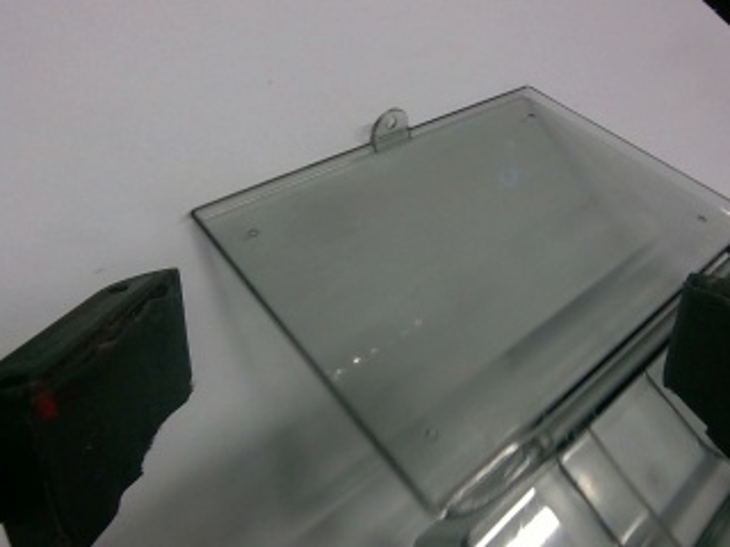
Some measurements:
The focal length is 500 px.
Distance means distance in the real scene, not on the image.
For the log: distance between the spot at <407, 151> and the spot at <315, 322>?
9.1 centimetres
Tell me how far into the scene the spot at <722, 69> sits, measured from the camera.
32.7 centimetres
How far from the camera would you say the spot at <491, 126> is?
23.6 centimetres
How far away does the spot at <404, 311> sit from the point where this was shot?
17.8 centimetres
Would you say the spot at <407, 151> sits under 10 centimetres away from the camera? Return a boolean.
false
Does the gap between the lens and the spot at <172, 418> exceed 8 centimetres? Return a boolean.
true
